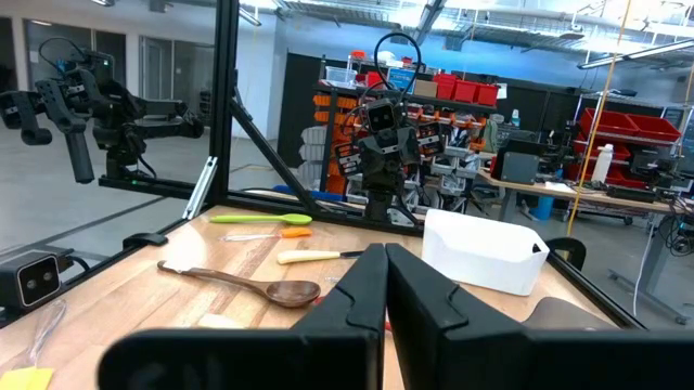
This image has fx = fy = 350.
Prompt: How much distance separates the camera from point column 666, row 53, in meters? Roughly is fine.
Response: 4.36 m.

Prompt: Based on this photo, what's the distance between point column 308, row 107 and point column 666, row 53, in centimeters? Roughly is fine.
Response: Roughly 453 cm in a straight line.

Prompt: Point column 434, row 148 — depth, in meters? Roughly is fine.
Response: It's 0.61 m away.

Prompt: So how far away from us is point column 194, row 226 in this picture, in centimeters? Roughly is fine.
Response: It's 65 cm away.

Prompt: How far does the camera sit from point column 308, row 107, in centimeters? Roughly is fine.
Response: Maybe 446 cm.

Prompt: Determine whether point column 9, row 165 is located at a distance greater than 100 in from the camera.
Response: Yes

